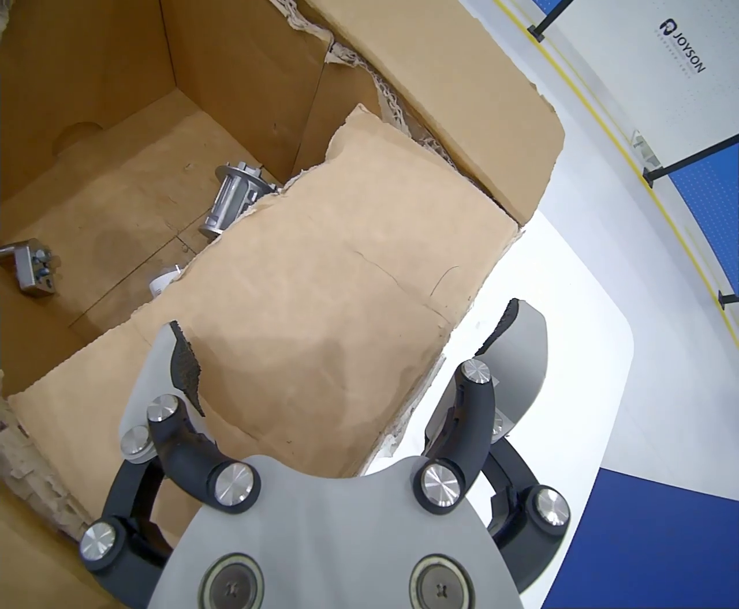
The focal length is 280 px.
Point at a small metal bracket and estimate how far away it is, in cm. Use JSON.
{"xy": [31, 267], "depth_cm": 19.4}
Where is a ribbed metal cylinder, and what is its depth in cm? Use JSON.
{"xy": [235, 200], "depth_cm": 22.3}
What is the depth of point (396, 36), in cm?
15.6
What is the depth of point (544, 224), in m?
0.421
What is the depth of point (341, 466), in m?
0.120
